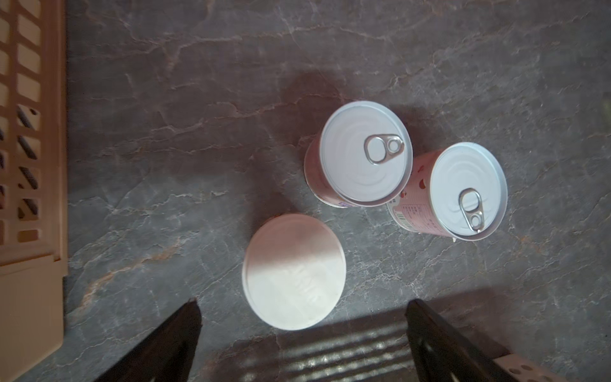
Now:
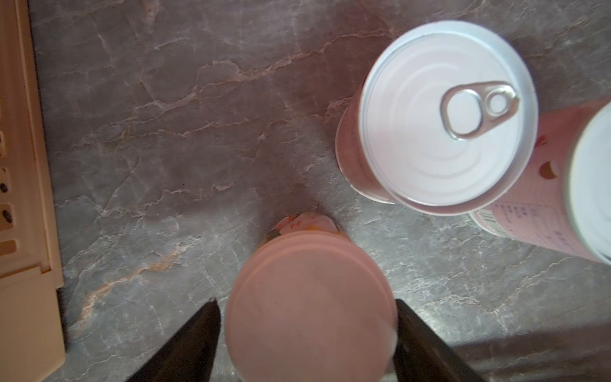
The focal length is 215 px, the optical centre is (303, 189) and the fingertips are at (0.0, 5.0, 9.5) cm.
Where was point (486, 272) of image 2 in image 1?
[404, 257]
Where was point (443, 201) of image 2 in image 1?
[368, 199]
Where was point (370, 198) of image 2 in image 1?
[327, 204]
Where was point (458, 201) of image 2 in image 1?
[376, 199]
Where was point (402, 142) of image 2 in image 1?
[344, 165]
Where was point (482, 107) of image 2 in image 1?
[386, 147]
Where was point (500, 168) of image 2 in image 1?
[397, 180]
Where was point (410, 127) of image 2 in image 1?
[348, 156]
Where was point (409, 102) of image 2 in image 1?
[347, 142]
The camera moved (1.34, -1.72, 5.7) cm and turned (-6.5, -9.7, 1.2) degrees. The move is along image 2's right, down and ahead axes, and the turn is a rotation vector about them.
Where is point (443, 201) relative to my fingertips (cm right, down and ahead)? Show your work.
Match in image 1: (368, 199)
Lens distortion: small
Corrected for the turn = (368, 199) rotated by (6.5, 9.7, -1.2) degrees = (410, 173)
Parallax in x = 410 − 443 = -33 px
Pixels from centre = 410 − 303 = 107 px
Depth = (focal length × move right − pixels from centre × move ahead) / parallax = (215 × 1.34 − 107 × 5.7) / (-33) = (288.1 − 609.9) / (-33) = -321.8 / (-33) = 9.8 cm
Right of the camera = (x − centre x) × depth / focal length = (443 − 303) × 9.8 / 215 = 6.4 cm
Down from the camera = (y − centre y) × depth / focal length = (201 − 189) × 9.8 / 215 = 0.5 cm
From the fingertips = (right, down, depth) − fingertips = (6.4, 0.5, 9.8) − (0.0, 5.0, 9.5) = (6.4, -4.5, 0.3) cm
Would closing now pinch that exact spot? no
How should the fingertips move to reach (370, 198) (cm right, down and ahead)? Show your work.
Match in image 1: (327, 204)
Lens distortion: small, but non-square pixels can throw off triangulation
Estimated depth ≈ 15.0 cm
Right of the camera = (x − centre x) × depth / focal length = (370 − 303) × 15.0 / 215 = 4.7 cm
Down from the camera = (y − centre y) × depth / focal length = (198 − 189) × 15.0 / 215 = 0.6 cm
From the fingertips = (right, down, depth) − fingertips = (4.7, 0.6, 15.0) − (0.0, 5.0, 9.5) = (4.7, -4.4, 5.5) cm
Would closing now pinch that exact spot? no
